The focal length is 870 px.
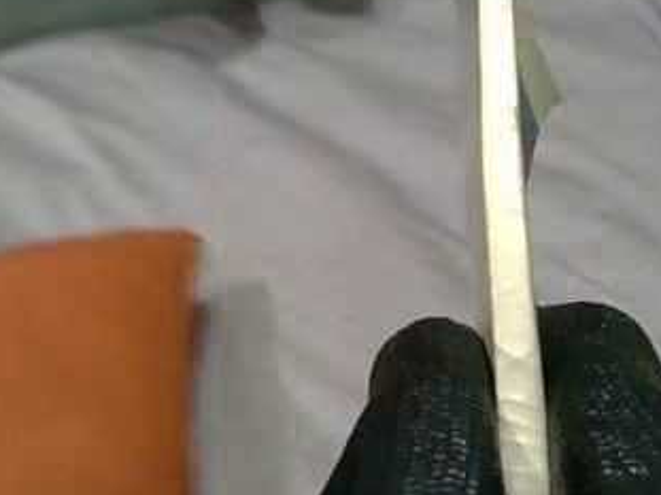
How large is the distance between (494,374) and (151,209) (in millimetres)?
594

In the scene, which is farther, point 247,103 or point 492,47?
point 247,103

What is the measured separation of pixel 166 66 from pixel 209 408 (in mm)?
446

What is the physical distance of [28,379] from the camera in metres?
0.384

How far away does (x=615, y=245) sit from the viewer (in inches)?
20.47

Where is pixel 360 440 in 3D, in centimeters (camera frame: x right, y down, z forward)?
(0.3, 1.6, 7.2)

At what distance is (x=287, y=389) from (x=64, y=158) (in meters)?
0.347

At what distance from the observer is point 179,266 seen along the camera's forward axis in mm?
486

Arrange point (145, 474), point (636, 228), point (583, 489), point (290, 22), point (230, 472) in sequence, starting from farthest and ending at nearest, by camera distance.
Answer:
point (290, 22)
point (636, 228)
point (230, 472)
point (145, 474)
point (583, 489)

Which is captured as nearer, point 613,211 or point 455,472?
point 455,472

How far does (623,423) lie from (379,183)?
55.9 centimetres

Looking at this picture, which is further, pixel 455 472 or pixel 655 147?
pixel 655 147

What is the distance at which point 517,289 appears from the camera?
0.079 m

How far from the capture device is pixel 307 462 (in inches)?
17.11

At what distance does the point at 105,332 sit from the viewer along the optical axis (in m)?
0.415

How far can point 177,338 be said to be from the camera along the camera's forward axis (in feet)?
1.425

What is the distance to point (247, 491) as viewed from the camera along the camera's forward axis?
1.390ft

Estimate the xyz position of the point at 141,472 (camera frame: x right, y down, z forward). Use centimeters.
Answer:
(-7.4, 9.0, 34.8)

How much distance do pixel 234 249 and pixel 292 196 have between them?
2.46 inches

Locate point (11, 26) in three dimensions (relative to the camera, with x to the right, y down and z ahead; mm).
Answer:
(-322, -225, 926)

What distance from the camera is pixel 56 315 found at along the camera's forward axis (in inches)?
16.76

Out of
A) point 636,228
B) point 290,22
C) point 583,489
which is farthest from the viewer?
point 290,22

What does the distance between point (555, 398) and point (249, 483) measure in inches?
14.81
